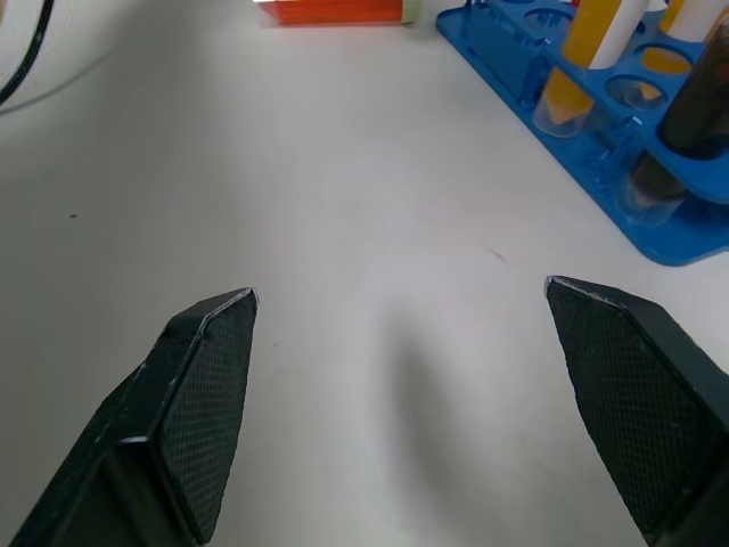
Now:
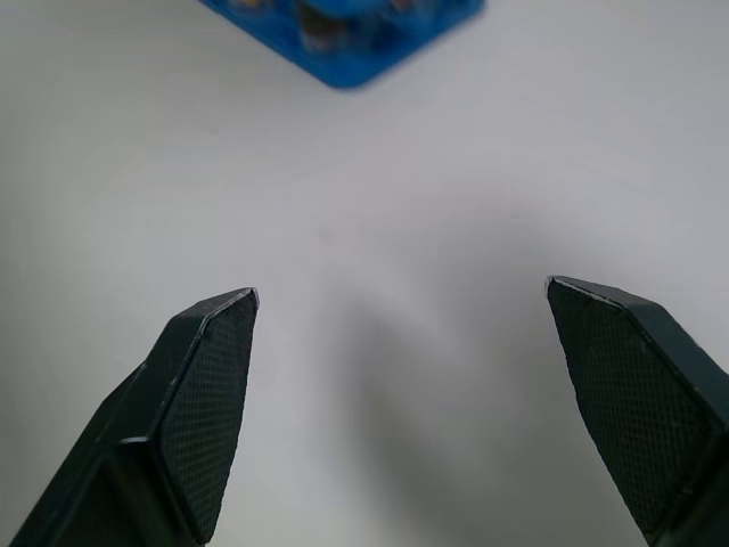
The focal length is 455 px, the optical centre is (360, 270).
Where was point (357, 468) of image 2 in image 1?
out of view
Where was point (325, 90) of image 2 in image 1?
[632, 243]
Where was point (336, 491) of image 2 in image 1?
out of view
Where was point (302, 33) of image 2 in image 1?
[631, 176]
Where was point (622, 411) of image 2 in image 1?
on the gripper
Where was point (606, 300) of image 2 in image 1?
on the gripper
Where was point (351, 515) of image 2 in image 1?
out of view
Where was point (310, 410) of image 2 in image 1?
out of view
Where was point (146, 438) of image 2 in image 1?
on the gripper
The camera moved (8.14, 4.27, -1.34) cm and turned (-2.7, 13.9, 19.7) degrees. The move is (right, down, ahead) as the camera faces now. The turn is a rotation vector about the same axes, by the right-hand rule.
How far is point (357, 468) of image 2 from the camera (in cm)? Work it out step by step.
Same point in image 1: out of view, so can't triangulate
Depth by eye ≈ 13.1 cm
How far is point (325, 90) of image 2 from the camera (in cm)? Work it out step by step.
Same point in image 1: (632, 243)
Lens distortion: small
Corrected for the turn = (632, 243) rotated by (2.7, -13.9, -19.7) degrees = (477, 161)
Parallax in x = 477 − 325 = 152 px
Pixels from centre = 477 − 360 = 117 px
Depth = (focal length × move right − pixels from centre × move ahead) / parallax = (455 × 8.14 − 117 × (-1.34)) / 152 = (3703.7 − (-156.78)) / 152 = 3860.48 / 152 = 25.4 cm
